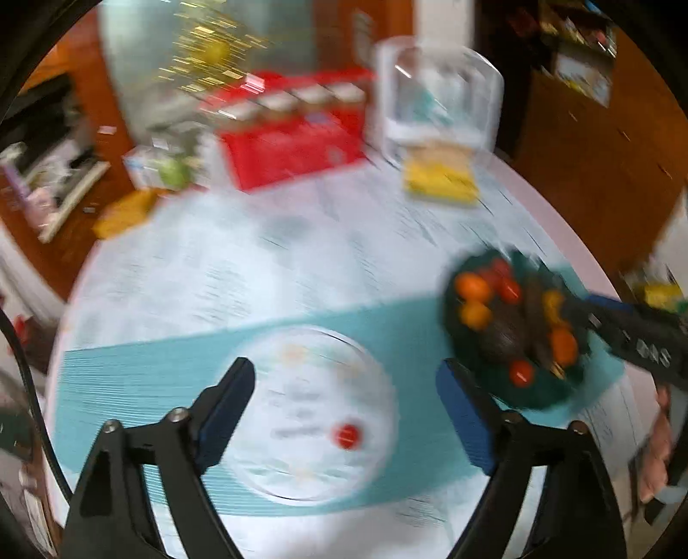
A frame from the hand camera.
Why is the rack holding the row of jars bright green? It isn't green; it's red.
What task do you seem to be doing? I seem to be moving small food items between the dark dish and the white plate.
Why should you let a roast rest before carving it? So it keeps more of its juices.
Length of the straight line joining the spot at (310, 413) and the loose cherry tomato at (347, 434) (m)? Number only. 0.053
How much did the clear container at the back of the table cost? I can't tell its price from a photo.
